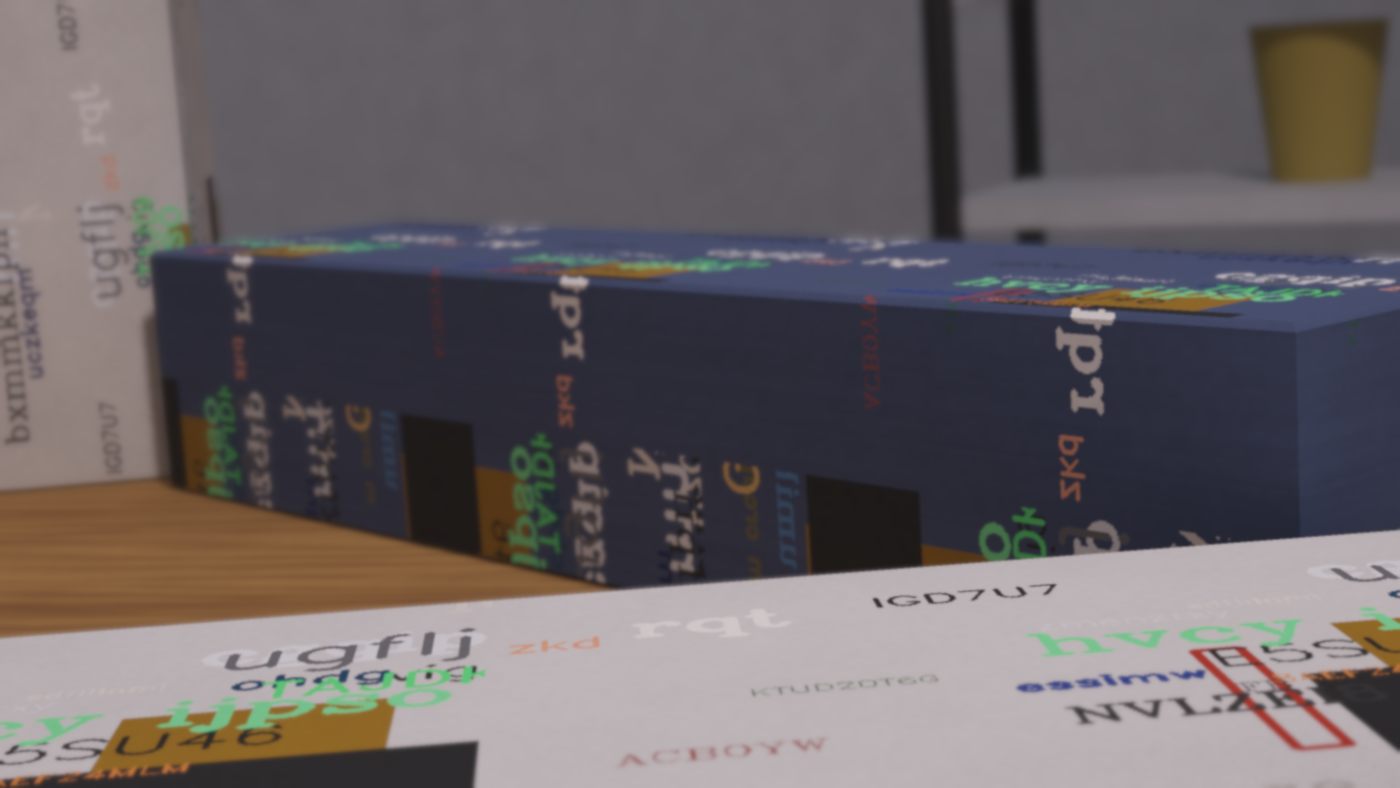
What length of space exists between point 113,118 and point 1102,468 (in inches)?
7.93

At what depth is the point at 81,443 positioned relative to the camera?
1.191 ft

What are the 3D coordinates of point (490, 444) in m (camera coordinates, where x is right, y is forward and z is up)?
(-0.027, 0.288, -0.007)

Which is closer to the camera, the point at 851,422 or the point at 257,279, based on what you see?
the point at 851,422

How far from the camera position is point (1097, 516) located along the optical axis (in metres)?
0.214

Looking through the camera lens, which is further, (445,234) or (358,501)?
(445,234)

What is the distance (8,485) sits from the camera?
362 millimetres

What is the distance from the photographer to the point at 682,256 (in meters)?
0.288

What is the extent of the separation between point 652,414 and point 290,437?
0.084m

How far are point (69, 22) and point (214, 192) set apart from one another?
7.1 cm

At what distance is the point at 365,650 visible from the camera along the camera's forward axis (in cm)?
17.3

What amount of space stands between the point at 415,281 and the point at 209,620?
54mm

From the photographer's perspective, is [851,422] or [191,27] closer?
[851,422]

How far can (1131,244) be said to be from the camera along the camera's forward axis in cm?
395.6

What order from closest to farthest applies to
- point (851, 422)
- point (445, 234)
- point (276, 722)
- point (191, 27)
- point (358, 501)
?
point (276, 722) < point (851, 422) < point (358, 501) < point (445, 234) < point (191, 27)

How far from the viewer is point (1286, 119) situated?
1370mm

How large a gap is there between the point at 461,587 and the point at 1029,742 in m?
0.148

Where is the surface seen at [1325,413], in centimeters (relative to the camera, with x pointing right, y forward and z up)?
(5.5, 19.8, -0.2)

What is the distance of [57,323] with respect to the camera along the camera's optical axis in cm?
36.0

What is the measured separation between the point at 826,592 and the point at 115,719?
0.057 m

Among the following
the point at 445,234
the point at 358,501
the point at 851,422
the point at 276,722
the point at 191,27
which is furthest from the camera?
the point at 191,27

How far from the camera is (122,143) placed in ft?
1.171

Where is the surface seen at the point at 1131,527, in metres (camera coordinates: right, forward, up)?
(0.041, 0.211, -0.013)
